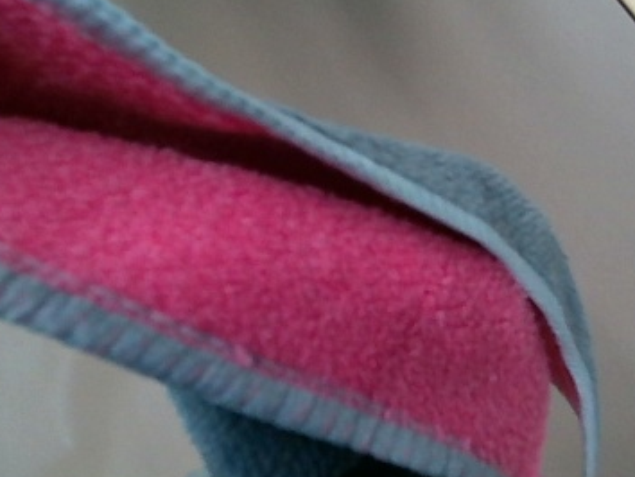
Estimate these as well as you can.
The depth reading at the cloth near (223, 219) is 10.5 centimeters.
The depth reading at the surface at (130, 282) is 9.2 centimeters.
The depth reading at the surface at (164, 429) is 65.6 centimeters.
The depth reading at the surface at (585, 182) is 45.0 centimeters.
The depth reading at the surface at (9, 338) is 76.3 centimeters.
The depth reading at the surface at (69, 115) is 10.8 centimeters.
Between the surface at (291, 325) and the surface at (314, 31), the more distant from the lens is the surface at (314, 31).
